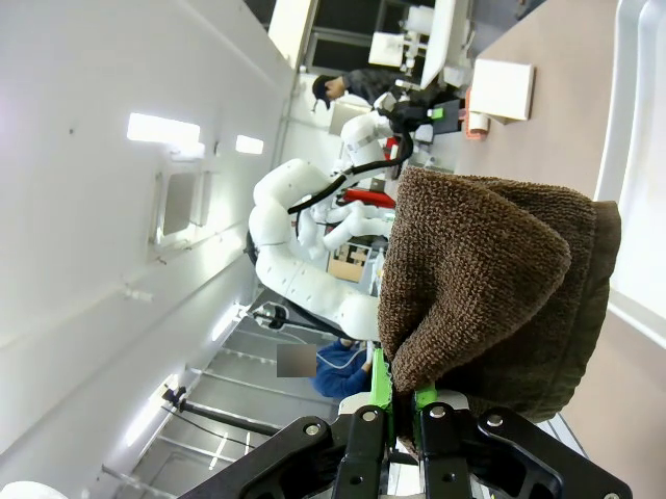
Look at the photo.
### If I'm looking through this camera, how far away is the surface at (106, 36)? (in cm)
161.1 cm

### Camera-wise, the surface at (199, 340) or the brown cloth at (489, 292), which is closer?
the brown cloth at (489, 292)

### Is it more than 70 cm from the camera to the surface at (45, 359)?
yes

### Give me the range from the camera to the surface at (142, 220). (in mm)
2615 mm

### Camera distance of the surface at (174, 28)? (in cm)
223.0 cm

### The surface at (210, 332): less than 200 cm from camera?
no

